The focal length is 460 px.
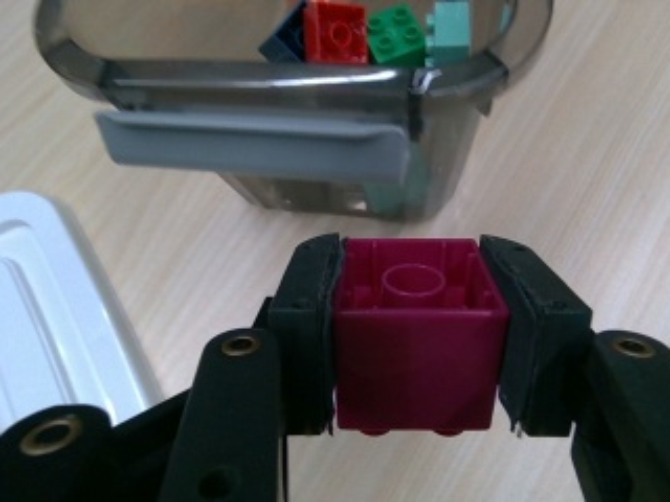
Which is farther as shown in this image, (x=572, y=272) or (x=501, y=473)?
(x=572, y=272)

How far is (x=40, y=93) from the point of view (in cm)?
33.2

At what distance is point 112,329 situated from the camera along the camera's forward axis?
246 mm

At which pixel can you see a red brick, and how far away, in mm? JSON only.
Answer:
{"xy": [340, 30], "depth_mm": 238}

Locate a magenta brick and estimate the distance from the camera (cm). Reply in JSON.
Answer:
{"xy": [417, 339], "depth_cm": 7.7}

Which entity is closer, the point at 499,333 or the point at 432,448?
the point at 499,333

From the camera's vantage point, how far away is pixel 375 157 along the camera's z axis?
123 millimetres

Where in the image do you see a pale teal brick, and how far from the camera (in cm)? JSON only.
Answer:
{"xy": [451, 21], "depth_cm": 24.4}

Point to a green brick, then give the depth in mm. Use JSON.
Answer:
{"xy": [400, 32], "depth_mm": 260}

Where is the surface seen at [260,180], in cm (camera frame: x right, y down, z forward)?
(-3.5, -3.4, 22.3)

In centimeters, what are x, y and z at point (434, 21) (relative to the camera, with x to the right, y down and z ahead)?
(5.5, -12.7, 24.6)

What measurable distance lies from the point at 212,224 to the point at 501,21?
0.190 meters

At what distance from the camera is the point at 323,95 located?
0.416 ft

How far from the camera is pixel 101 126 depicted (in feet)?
0.458

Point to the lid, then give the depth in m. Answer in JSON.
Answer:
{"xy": [24, 291], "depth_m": 0.266}

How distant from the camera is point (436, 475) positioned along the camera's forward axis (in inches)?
7.91

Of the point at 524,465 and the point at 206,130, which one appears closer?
the point at 206,130

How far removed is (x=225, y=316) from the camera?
247 mm

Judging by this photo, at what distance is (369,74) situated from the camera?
12.4 centimetres

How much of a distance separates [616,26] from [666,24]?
1.16 inches

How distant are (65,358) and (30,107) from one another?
0.187m

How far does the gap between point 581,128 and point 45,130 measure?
34.0cm
